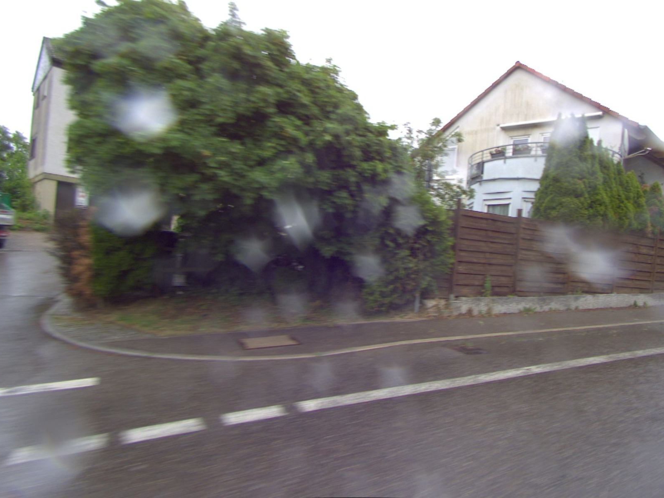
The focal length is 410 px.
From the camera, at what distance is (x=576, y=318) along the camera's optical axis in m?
8.47

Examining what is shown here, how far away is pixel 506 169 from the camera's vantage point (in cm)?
1318

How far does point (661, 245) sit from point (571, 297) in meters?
4.70

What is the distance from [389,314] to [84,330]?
16.8 ft

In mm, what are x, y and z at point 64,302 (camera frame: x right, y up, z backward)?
(-5044, -978, -8032)

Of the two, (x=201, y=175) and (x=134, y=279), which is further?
(x=134, y=279)

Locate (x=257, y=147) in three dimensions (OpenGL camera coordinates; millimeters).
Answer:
(-1079, 1415, -6024)

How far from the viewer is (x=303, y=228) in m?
6.89

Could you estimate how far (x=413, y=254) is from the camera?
26.4 feet

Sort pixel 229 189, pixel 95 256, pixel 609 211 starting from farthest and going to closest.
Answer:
pixel 609 211 > pixel 95 256 > pixel 229 189

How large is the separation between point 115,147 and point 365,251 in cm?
413

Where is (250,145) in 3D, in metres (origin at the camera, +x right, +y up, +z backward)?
(-1.16, 1.43, -5.95)

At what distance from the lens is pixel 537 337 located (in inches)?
279

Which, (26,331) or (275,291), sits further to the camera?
(275,291)

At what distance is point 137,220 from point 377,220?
13.0 feet

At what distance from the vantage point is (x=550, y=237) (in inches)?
387

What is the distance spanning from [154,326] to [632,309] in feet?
35.8

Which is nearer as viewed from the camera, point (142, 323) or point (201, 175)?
point (201, 175)

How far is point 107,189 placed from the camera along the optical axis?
5.49 metres

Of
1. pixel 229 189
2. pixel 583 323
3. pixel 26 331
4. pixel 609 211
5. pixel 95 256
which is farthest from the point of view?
pixel 609 211

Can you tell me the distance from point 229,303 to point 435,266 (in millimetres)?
4077

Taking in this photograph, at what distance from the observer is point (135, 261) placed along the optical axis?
23.4 ft

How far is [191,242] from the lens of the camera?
7.00 meters
